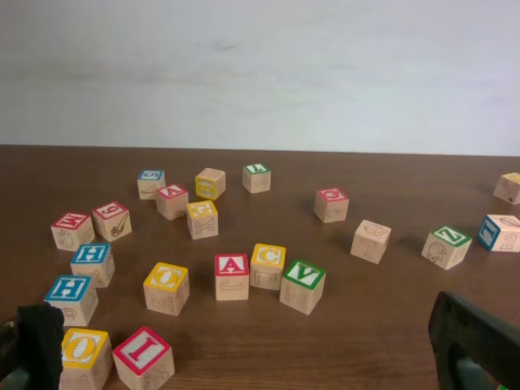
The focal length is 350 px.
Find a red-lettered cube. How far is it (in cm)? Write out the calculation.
Location: (73, 228)
Opposite edges: (54, 237), (91, 225)
Apparent size = √((91 - 54)² + (237 - 225)²) = 39 px
Actual size ≈ 3.9 cm
Distance = focal length × actual size / apparent size = 350 × 3.9 / 39 = 35.0 cm
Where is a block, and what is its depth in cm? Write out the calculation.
Location: (166, 283)
Opposite edges: (161, 312), (172, 265)
Apparent size = √((172 - 161)² + (312 - 265)²) = 48 px
Actual size ≈ 4.2 cm
Distance = focal length × actual size / apparent size = 350 × 4.2 / 48 = 30.6 cm
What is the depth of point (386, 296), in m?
0.33
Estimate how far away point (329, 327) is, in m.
0.30
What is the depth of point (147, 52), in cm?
54.7
